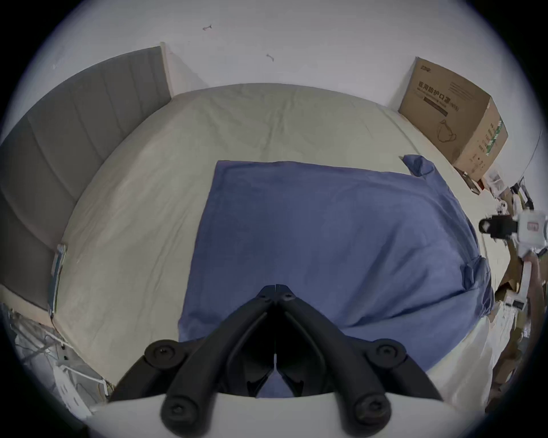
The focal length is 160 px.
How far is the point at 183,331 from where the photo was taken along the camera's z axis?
0.442ft

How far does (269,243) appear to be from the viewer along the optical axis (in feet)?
0.657

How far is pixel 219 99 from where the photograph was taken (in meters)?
0.508

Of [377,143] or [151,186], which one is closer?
[151,186]

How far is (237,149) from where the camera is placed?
11.89 inches

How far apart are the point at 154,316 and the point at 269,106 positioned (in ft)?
1.955

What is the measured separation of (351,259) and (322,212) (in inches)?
3.10

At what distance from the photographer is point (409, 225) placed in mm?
227

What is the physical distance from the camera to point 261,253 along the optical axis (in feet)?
0.632

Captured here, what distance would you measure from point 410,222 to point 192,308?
0.363m

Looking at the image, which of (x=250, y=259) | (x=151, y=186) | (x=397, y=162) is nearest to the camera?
(x=250, y=259)

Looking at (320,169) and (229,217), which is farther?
(320,169)

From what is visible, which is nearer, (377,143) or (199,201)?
(199,201)

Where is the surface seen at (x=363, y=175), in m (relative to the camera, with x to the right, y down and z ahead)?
(0.176, -0.089, 0.284)

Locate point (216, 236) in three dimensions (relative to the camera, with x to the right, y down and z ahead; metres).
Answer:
(-0.074, 0.021, 0.201)

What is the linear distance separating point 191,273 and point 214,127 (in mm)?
364

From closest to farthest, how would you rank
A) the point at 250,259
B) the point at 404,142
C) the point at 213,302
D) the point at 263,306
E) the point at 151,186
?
the point at 263,306, the point at 213,302, the point at 250,259, the point at 151,186, the point at 404,142

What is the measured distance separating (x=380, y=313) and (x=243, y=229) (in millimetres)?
210

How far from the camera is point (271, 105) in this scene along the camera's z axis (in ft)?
1.499

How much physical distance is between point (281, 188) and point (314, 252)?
111 mm

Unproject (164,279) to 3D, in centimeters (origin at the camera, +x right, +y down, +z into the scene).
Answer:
(-13.7, 7.5, 16.4)

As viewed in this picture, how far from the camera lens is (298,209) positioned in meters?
0.230

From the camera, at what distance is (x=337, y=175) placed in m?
0.277
